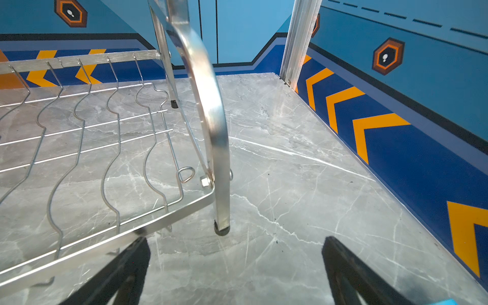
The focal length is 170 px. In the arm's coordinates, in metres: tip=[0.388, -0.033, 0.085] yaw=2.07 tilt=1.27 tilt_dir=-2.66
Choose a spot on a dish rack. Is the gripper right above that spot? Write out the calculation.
Dish rack: at (199, 64)
Where the gripper would land: (231, 278)
Error right in the picture ≈ -0.022 m
Error up in the picture ≈ 0.060 m
Picture right, in the arm's axes = (cos(yaw), sin(yaw)) = (cos(2.07), sin(2.07)) = (-0.479, 0.878)
Picture up, in the arm's axes = (-sin(yaw), cos(yaw)) = (-0.878, -0.479)
Move = error right × picture right + error up × picture up = -0.022 × (-0.479, 0.878) + 0.060 × (-0.878, -0.479) = (-0.042, -0.048) m
Goal = tip + move = (0.388, -0.033) + (-0.042, -0.048) = (0.346, -0.081) m
Length of the move = √((-0.042)² + (-0.048)²) = 0.064 m
Lined up (within 0.02 m)? 0.064 ≥ 0.02, so no
